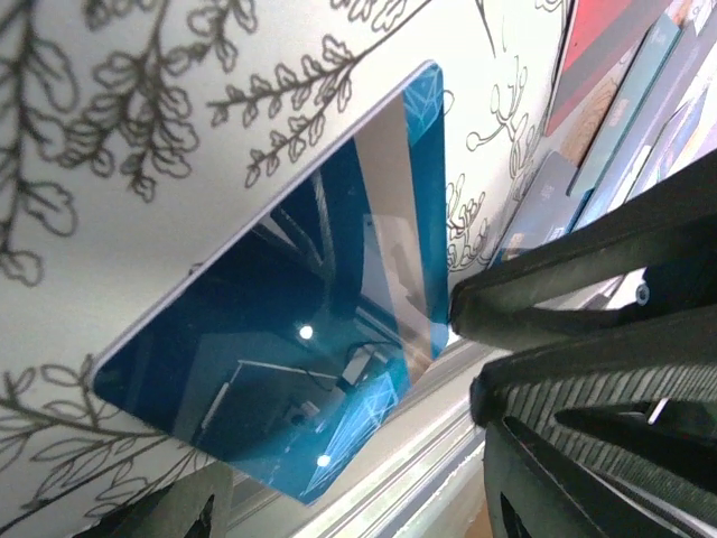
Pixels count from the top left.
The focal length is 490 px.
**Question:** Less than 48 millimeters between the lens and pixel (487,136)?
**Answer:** No.

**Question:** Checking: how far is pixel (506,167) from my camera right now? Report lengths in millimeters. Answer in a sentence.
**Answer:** The depth of pixel (506,167) is 99 millimeters.

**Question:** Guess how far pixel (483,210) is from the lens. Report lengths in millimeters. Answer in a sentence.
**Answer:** From the viewpoint of this photo, pixel (483,210) is 102 millimeters away.

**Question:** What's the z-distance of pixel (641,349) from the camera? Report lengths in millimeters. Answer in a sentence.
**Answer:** Pixel (641,349) lies at roughly 86 millimeters from the camera.

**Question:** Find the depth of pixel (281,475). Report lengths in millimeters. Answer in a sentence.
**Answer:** The depth of pixel (281,475) is 90 millimeters.

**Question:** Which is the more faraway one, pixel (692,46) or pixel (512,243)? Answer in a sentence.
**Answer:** Of pixel (692,46) and pixel (512,243), the more remote from the camera is pixel (692,46).

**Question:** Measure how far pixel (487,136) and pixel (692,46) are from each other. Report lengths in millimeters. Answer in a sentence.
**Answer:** Pixel (692,46) lies at a distance from pixel (487,136) of about 155 millimeters.

